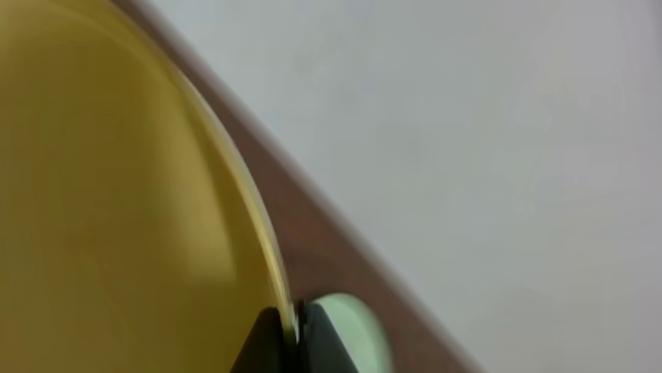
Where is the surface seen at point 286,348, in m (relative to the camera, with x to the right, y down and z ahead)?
(-0.008, 0.027, 0.080)

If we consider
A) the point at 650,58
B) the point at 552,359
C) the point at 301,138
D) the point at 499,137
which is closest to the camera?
the point at 650,58

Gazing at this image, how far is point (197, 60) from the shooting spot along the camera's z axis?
45.2 cm

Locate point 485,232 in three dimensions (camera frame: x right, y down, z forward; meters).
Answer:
(0.172, 0.052, 0.564)

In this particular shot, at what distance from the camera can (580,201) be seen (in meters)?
0.50

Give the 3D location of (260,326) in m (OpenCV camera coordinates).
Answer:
(-0.012, 0.024, 0.083)

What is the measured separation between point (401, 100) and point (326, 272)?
0.708 feet

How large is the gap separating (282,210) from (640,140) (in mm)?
329

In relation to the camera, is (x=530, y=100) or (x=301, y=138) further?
(x=301, y=138)

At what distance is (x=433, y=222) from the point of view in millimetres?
572

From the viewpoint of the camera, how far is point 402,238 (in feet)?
2.01

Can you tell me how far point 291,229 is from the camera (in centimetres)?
51.4

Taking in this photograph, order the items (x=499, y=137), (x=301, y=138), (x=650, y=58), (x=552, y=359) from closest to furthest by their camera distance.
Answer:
1. (x=650, y=58)
2. (x=499, y=137)
3. (x=301, y=138)
4. (x=552, y=359)

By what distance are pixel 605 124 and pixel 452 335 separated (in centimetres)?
45.3

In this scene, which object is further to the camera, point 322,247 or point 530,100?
point 322,247

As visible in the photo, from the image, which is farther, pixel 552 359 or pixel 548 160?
pixel 552 359

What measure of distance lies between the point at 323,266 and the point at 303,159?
124 mm

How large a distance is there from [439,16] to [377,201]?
0.24 meters

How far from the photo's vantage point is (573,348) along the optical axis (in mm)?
715

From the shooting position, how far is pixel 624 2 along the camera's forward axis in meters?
0.34

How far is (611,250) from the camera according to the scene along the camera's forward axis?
54.2 cm

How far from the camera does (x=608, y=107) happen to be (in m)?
0.41

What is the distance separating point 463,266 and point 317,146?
25.6 centimetres
